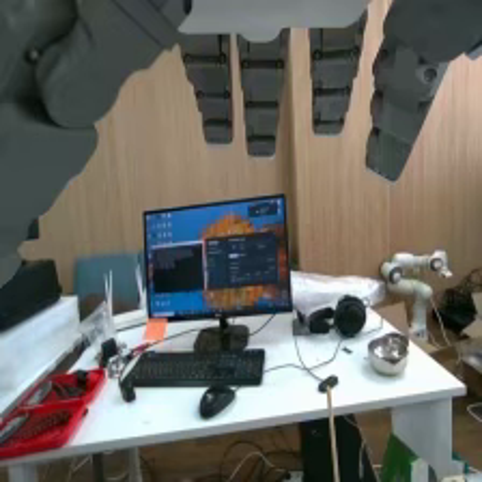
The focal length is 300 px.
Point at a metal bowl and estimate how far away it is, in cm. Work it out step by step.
Position in the image: (388, 353)
Opposite edges: (388, 334), (388, 375)
Size in the image = 375 - 334 = 41 px
Actual size: about 11.2 cm
Depth = focal length * actual size / size in the image = 300 * 11.2 / 41 = 82.0 cm
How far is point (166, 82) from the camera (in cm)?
274.5
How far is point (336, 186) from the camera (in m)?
2.65
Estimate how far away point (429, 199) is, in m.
2.82
